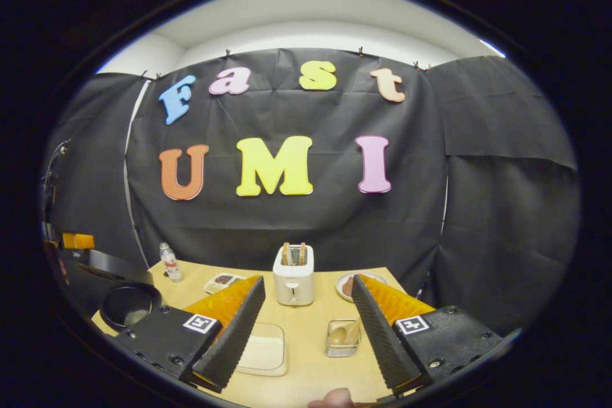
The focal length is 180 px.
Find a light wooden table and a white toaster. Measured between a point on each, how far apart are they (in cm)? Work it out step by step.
Light wooden table: at (311, 317), depth ≈ 45.6 cm
White toaster: at (293, 275), depth ≈ 48.3 cm
Difference in the image plane ≈ 16.9 cm
Depth difference = 48.3 - 45.6 = 2.7 cm
Total distance = sqrt(difference in the image plane^2 + depth difference^2) = sqrt(16.9^2 + 2.7^2) = 17.1 cm
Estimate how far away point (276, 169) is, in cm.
78.3
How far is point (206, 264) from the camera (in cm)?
80.8
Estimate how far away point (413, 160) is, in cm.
77.5
